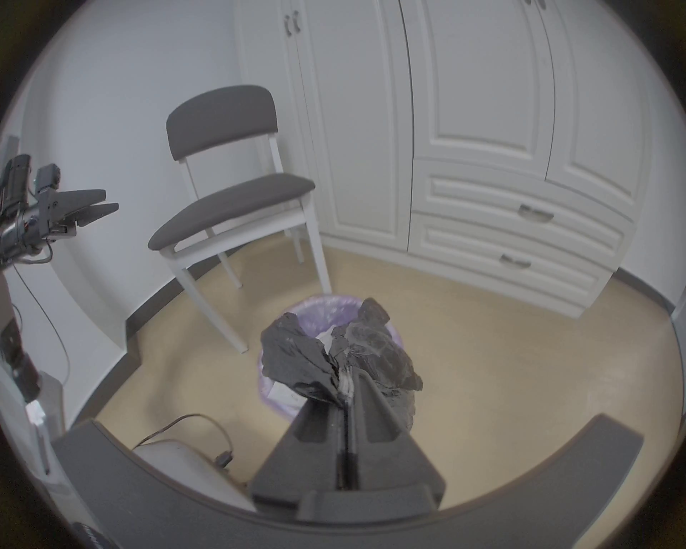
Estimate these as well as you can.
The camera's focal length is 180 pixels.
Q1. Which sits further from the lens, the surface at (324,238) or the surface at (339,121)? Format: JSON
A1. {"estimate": "surface at (324,238)"}

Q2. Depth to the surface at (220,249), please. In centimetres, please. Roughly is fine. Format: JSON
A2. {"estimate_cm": 36}

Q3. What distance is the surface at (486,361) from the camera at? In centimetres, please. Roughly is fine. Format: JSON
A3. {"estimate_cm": 42}

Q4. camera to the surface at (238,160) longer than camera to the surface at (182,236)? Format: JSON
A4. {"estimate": true}

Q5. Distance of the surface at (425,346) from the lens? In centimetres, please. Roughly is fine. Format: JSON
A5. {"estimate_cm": 50}

